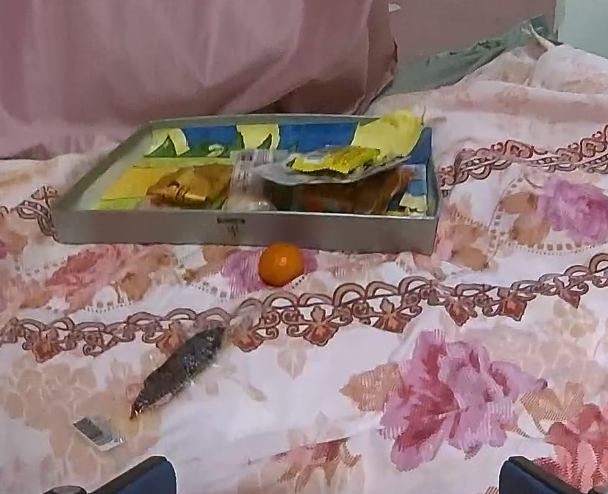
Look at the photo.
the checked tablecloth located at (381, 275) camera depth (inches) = No checked tablecloth in view
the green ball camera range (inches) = Not in the image
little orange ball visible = True
